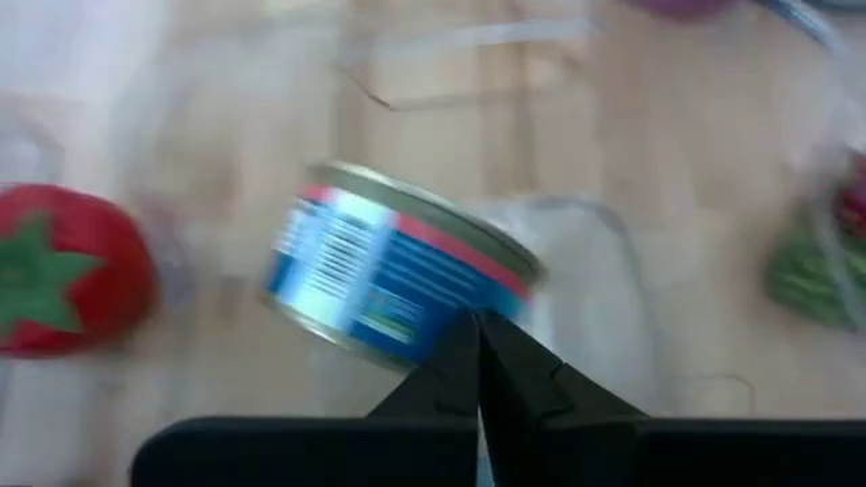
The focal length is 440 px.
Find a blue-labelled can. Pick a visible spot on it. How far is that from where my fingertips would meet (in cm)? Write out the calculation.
Where the fingertips would meet: pixel (477, 324), depth ≈ 11.0 cm
Blue-labelled can: pixel (386, 277), depth ≈ 11.1 cm
Forward = object depth − fingertip depth = 11.1 − 11.0 = 0.1 cm
Right of the fingertips ≈ -2.3 cm
Down from the fingertips ≈ -1.1 cm
Distance = √(forward² + right² + down²) = √(0.1² + (-2.3)² + (-1.1)²) = 2.6 cm
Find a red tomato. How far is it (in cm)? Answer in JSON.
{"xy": [60, 271], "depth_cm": 14.5}
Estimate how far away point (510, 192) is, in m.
0.207
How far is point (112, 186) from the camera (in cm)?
21.2
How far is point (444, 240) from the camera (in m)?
0.112
